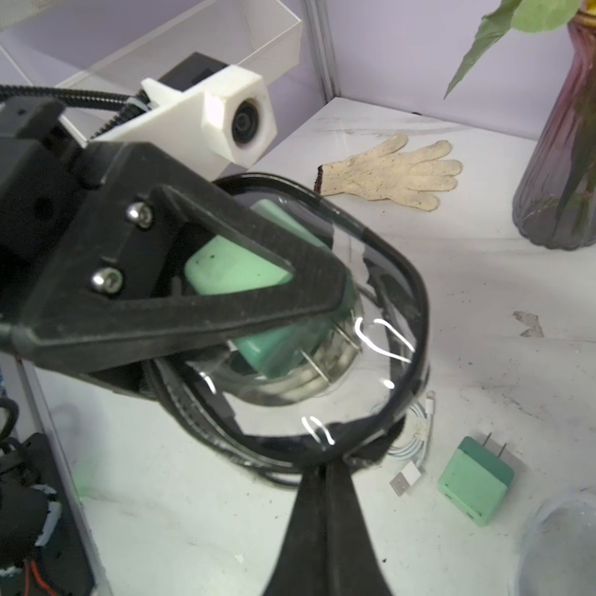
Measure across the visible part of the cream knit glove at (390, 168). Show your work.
Physical size ~ 18.5 cm
Edges: (340, 161), (455, 178)
Size in the image = sqrt((455 - 340)**2 + (178 - 161)**2) = 116 px
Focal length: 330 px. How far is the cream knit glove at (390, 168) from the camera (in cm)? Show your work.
Distance from the camera = focal length * physical size / size in the image = 330 * 18.5 / 116 = 52.6 cm
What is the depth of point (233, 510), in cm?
31.0
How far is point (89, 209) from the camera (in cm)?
9.5
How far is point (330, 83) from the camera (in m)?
0.728
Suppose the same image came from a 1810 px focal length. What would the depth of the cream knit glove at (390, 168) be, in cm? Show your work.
Distance from the camera = focal length * physical size / size in the image = 1810 * 18.5 / 116 = 288.7 cm
